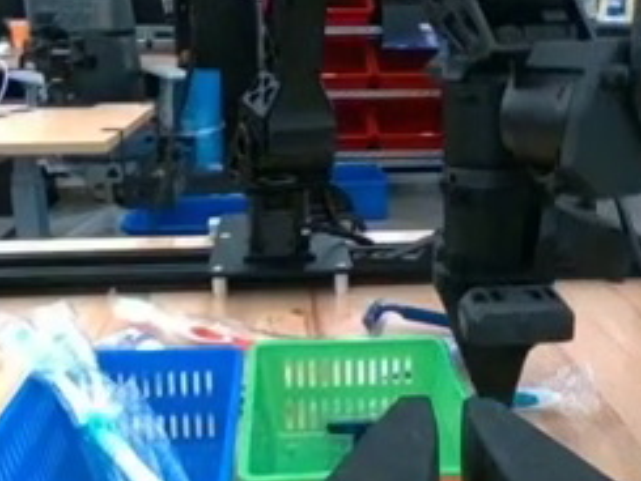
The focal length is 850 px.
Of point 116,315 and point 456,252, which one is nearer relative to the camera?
point 456,252

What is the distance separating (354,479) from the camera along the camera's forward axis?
7.9 centimetres

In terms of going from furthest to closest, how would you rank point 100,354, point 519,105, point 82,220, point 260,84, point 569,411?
point 82,220
point 260,84
point 569,411
point 100,354
point 519,105

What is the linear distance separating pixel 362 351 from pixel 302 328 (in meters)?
0.178

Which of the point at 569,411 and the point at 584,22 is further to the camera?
the point at 569,411

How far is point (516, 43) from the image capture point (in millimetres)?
428

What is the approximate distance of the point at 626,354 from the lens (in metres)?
0.607

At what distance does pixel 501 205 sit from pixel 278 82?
0.923ft

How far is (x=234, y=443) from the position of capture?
1.292 feet

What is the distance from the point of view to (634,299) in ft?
2.360

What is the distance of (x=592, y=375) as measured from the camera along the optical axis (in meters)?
0.572

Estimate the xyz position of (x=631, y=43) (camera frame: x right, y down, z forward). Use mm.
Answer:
(147, -92, 395)

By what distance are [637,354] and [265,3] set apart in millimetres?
396

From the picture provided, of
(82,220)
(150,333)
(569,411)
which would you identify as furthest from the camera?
(82,220)

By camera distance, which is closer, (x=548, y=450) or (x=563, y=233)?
(x=548, y=450)

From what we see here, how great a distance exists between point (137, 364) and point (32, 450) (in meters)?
0.086

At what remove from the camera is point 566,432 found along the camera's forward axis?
495 millimetres

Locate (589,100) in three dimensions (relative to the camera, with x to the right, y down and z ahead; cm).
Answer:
(12.4, -6.4, 38.6)

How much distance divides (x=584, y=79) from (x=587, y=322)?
0.322 m

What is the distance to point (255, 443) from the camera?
0.403 metres

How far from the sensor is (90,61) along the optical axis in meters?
2.674

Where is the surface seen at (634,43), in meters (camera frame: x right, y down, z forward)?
(0.148, -0.092, 0.395)

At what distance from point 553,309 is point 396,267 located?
0.347 meters
